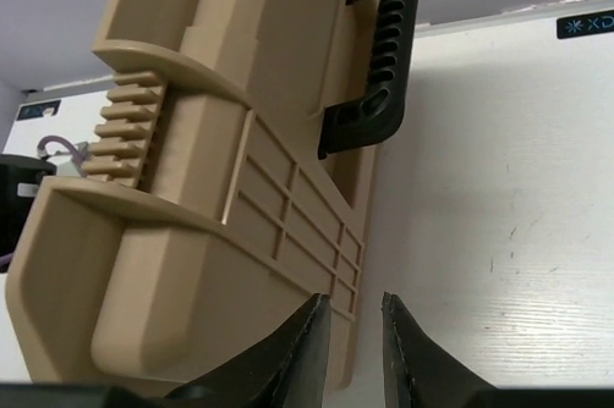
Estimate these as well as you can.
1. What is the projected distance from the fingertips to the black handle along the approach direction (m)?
0.134m
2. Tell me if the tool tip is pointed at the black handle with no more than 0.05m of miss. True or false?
True
